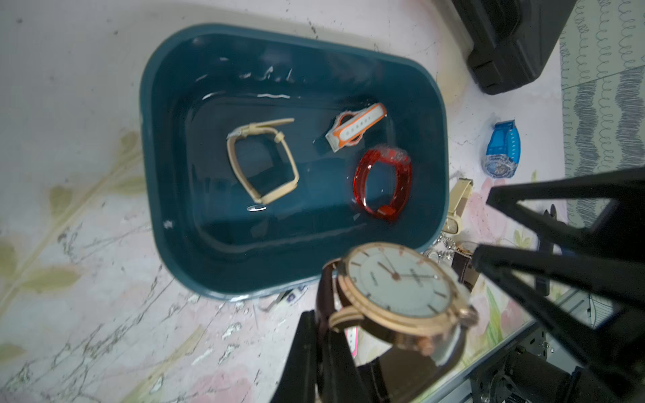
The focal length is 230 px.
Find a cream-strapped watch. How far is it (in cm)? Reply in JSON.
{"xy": [254, 129], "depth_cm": 18.8}
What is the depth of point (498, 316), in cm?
37.5
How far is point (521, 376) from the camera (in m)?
0.339
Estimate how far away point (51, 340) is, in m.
0.160
